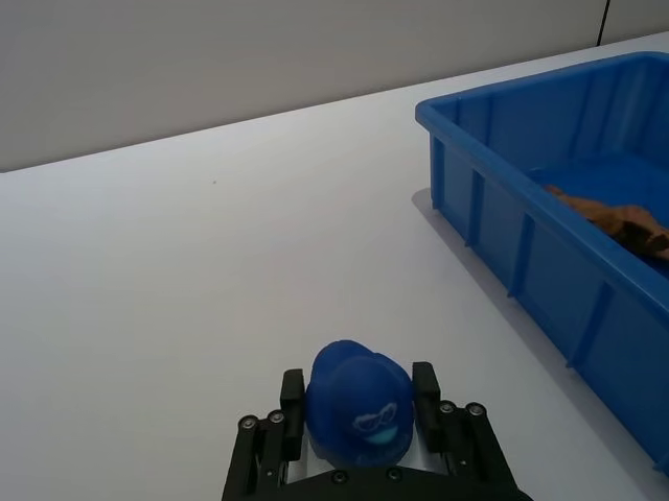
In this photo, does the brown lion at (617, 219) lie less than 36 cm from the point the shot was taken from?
yes
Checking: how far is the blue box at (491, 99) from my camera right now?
25.5 cm
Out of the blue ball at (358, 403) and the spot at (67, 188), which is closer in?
the blue ball at (358, 403)
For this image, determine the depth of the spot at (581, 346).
16.6 cm
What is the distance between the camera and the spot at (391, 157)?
34.5 cm
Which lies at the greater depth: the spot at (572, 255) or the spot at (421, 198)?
the spot at (421, 198)
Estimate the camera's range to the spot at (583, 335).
16.2 cm
